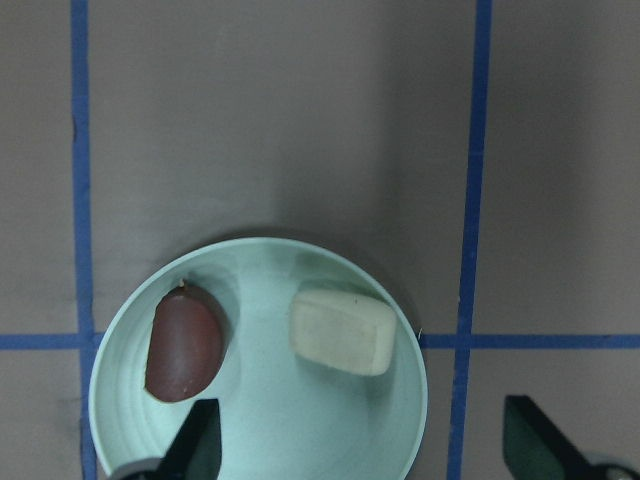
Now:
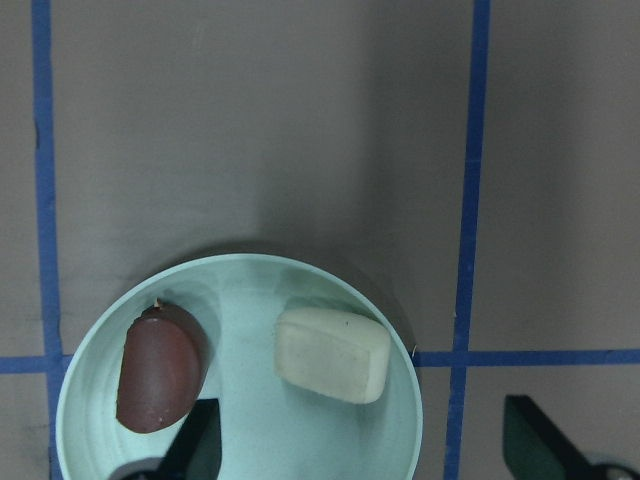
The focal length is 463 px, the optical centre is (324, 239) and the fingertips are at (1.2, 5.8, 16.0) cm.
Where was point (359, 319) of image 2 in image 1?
[367, 300]
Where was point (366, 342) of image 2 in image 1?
[373, 318]
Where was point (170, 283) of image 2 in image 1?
[194, 265]
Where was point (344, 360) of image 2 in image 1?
[353, 335]
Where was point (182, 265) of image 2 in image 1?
[205, 248]
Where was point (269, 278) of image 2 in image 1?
[285, 262]
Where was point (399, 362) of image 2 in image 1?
[405, 341]
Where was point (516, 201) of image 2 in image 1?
[518, 192]
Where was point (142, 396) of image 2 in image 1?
[168, 368]
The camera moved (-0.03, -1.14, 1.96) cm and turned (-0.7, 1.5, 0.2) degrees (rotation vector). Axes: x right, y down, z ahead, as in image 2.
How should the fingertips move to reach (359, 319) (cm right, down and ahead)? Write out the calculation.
Match in image 1: (367, 300)
Lens distortion: small
Without the rotation = (367, 300) rotated by (0.7, -1.5, -0.2) degrees = (355, 294)
Parallax in y = 294 - 319 = -25 px
Pixels from centre = 294 - 239 = 55 px
Depth = (focal length * move down - pixels from centre * move ahead) / parallax = (463 * (-1.14) - 55 * 1.96) / (-25) = (-527.82 - 107.8) / (-25) = -635.62 / (-25) = 25.4 cm
Right of the camera = (x - centre x) * depth / focal length = (359 - 324) * 25.4 / 463 = 1.9 cm
Down from the camera = (y - centre y) * depth / focal length = (319 - 239) * 25.4 / 463 = 4.4 cm
From the fingertips = (right, down, depth) - fingertips = (1.9, 4.4, 25.4) - (1.2, 5.8, 16.0) = (0.7, -1.4, 9.4) cm
Between the fingers? no
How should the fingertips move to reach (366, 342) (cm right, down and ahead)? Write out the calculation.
Match in image 1: (373, 318)
Lens distortion: small
Without the rotation = (373, 318) rotated by (0.7, -1.5, -0.2) degrees = (361, 312)
Parallax in y = 312 - 342 = -30 px
Pixels from centre = 312 - 239 = 73 px
Depth = (focal length * move down - pixels from centre * move ahead) / parallax = (463 * (-1.14) - 73 * 1.96) / (-30) = (-527.82 - 143.08) / (-30) = -670.9 / (-30) = 22.4 cm
Right of the camera = (x - centre x) * depth / focal length = (366 - 324) * 22.4 / 463 = 2.0 cm
Down from the camera = (y - centre y) * depth / focal length = (342 - 239) * 22.4 / 463 = 5.0 cm
From the fingertips = (right, down, depth) - fingertips = (2.0, 5.0, 22.4) - (1.2, 5.8, 16.0) = (0.8, -0.8, 6.4) cm
Between the fingers? no
